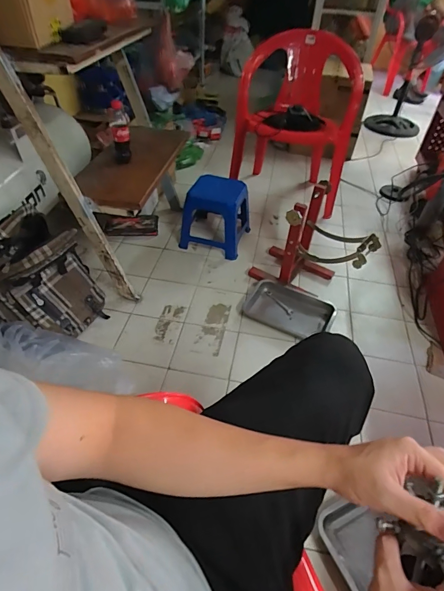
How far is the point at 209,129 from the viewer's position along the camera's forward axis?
2.222 metres

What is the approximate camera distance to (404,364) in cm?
116.5

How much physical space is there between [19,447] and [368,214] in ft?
5.953

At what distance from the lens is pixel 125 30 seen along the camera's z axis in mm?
976

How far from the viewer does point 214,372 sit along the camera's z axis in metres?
1.147

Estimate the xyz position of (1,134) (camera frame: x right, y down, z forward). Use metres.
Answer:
(-0.650, -0.477, 1.069)

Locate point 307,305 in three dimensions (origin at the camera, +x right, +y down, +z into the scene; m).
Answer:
(0.311, 0.037, 1.322)

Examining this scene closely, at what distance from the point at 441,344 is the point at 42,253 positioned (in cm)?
125.2

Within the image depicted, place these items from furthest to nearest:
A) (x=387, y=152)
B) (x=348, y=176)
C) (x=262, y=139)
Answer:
1. (x=387, y=152)
2. (x=348, y=176)
3. (x=262, y=139)

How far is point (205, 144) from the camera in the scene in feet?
7.331

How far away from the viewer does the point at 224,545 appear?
14.33 inches

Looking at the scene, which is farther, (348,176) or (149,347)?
(348,176)

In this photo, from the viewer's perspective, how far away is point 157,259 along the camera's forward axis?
1480mm

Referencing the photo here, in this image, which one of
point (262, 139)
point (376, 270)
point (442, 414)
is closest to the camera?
point (442, 414)

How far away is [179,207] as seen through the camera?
5.655 feet

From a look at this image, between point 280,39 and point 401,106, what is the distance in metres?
1.333

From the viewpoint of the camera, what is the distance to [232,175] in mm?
1583

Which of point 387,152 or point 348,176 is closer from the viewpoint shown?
point 348,176

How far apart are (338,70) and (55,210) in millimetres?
1561

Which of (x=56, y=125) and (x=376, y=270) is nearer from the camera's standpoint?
(x=56, y=125)

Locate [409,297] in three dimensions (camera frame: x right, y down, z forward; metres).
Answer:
(0.713, 0.007, 1.377)

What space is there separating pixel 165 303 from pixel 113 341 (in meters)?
0.235

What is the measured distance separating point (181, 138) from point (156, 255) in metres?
0.477
